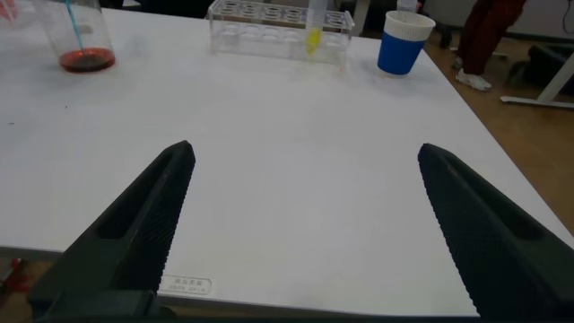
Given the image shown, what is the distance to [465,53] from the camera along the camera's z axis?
7.345ft

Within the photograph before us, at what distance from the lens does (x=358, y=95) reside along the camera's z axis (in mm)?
453

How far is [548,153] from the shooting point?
1657mm

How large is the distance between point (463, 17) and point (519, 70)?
39.89 inches

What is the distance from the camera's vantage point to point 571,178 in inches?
59.58

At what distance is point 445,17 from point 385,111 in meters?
3.481

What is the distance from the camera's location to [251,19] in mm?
528

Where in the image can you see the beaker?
[80, 36]

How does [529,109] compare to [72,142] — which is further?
[529,109]

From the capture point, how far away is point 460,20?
3.140 metres

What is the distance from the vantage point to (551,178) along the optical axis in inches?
58.94

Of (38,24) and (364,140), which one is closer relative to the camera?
(364,140)

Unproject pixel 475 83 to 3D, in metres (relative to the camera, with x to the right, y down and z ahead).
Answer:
(1.433, -0.606, 2.165)

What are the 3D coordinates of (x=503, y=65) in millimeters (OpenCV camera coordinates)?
(1948, -879, 2563)

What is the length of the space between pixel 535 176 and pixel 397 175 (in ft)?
5.433

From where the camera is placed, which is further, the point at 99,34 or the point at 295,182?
the point at 99,34

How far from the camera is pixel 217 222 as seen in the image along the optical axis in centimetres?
26.3

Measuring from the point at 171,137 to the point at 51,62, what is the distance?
10.72 inches
